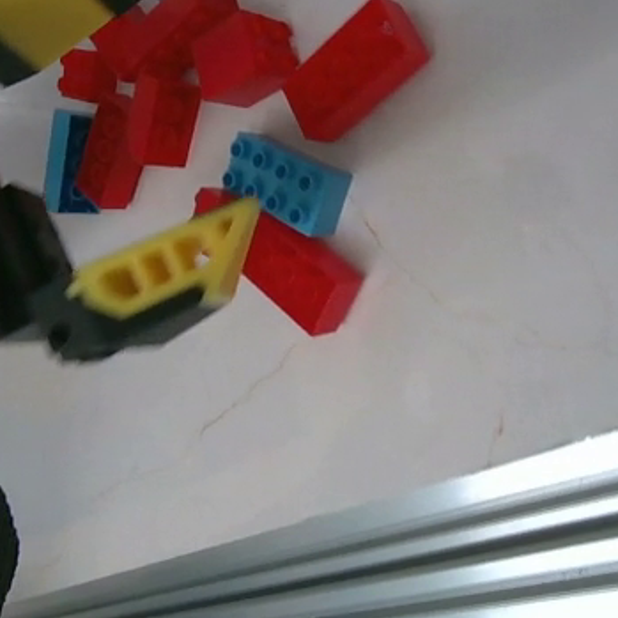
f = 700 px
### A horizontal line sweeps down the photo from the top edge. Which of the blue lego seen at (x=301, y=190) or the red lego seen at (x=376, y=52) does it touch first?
the red lego

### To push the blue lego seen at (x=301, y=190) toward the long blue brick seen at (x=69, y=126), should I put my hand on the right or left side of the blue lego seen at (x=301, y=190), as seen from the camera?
right

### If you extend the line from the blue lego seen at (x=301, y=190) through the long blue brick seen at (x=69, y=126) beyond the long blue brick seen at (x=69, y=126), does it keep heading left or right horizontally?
left

